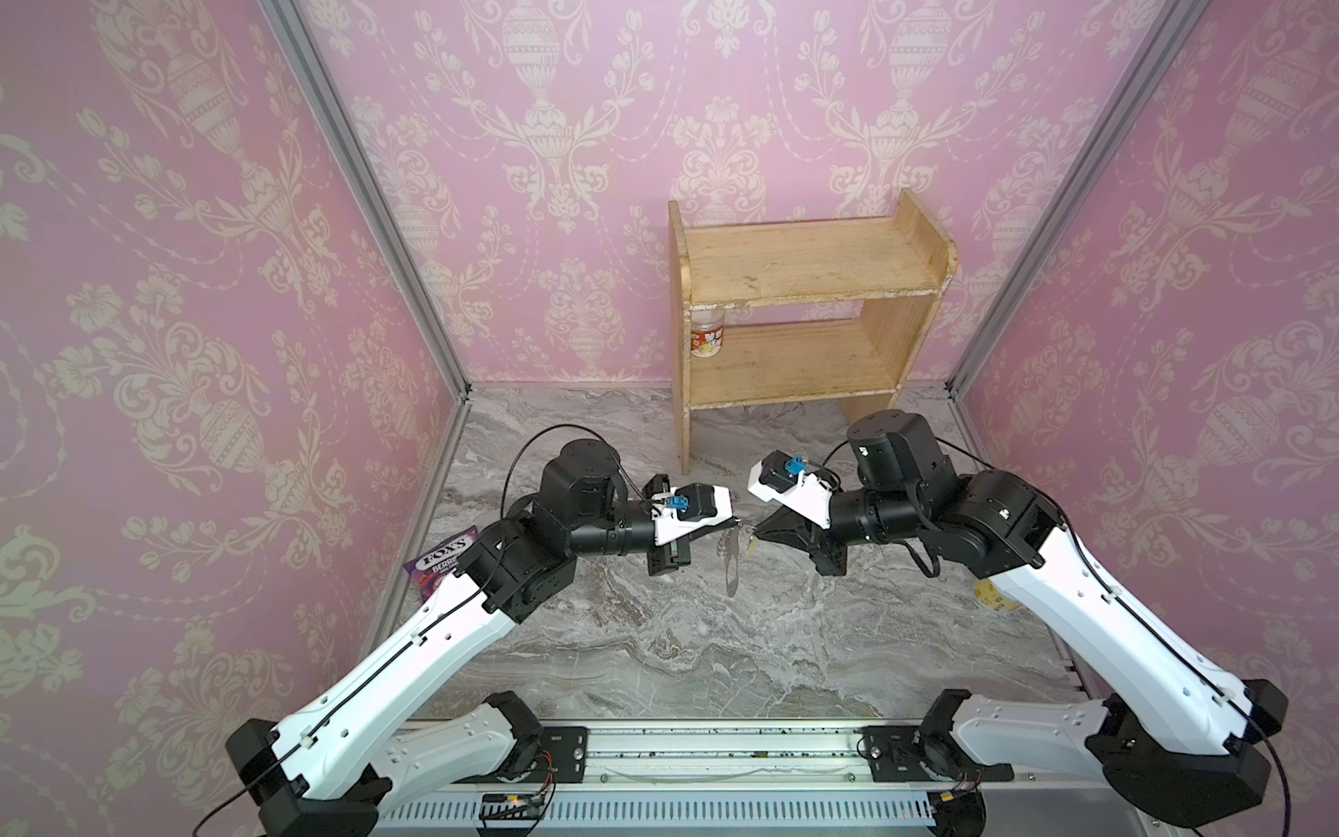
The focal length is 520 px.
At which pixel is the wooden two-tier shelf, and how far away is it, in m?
(858, 367), 0.971 m
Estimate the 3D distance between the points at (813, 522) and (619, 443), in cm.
66.5
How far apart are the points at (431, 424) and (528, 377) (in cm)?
24.5
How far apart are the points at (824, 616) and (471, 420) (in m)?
0.849
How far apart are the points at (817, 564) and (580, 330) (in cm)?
79.8
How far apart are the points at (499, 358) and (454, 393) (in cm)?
15.2
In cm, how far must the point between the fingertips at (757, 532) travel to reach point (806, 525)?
8.3
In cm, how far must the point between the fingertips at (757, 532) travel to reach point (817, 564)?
8.7
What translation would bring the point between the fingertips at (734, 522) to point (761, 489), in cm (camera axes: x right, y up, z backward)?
2.0, 4.7, 8.0
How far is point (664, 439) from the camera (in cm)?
113.7
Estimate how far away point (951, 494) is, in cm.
47.8
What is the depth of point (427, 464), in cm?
113.7
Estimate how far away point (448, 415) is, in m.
1.252
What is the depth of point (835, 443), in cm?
113.0
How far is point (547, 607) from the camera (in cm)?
89.0
